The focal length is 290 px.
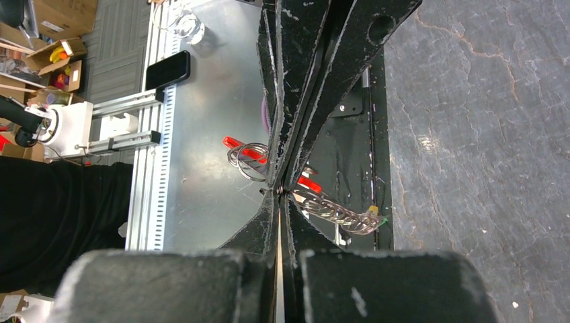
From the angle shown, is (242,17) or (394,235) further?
(242,17)

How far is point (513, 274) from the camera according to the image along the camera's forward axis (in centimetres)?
39.2

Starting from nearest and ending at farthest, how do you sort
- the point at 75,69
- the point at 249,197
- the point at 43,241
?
the point at 249,197, the point at 43,241, the point at 75,69

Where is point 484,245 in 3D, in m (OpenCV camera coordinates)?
(0.288, 0.120, 0.410)

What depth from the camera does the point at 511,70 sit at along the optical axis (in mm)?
433

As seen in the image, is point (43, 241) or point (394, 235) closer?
point (394, 235)

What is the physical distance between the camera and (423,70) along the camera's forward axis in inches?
19.19

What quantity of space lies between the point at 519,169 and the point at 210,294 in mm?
511

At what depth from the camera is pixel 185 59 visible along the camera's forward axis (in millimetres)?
716

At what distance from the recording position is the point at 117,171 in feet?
3.17

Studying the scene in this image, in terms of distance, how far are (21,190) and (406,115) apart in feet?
3.25

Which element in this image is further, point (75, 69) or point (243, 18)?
point (75, 69)

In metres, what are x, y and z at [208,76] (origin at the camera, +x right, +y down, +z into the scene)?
(-0.181, -0.204, 0.691)

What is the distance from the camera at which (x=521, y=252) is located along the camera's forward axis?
1.286 ft

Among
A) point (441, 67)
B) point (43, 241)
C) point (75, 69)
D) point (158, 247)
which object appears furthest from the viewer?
point (75, 69)

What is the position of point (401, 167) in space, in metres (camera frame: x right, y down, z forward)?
(0.194, 0.009, 0.476)

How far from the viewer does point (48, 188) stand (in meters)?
0.84

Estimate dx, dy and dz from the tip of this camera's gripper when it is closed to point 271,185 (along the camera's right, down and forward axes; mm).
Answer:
(-3, -7, -17)

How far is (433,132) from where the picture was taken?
46.5 centimetres

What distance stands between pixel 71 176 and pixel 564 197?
3.796ft

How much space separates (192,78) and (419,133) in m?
0.53

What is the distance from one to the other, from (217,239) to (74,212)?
1.819 feet

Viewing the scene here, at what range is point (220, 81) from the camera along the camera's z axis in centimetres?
67.1

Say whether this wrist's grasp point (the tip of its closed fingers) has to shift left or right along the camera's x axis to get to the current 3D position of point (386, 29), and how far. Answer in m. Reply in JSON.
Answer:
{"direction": "right", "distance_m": 0.034}

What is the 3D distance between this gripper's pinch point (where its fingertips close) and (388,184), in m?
0.38

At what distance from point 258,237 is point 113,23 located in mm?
2917

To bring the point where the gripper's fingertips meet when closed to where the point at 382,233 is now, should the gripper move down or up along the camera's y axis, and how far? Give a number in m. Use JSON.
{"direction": "down", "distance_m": 0.100}
